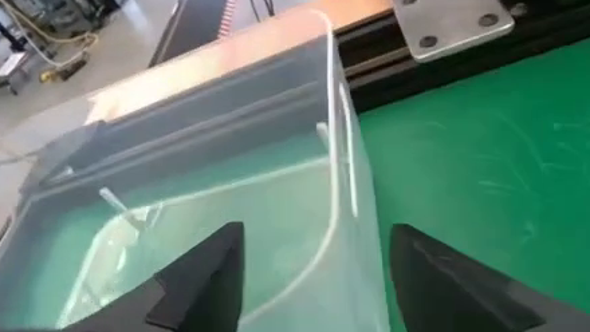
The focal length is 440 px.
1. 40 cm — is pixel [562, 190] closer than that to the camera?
Yes
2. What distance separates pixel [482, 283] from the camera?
7.3 cm
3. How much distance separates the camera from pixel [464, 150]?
22.1 cm
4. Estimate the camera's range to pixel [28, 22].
352.2 cm
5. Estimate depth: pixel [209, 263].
8.1 cm
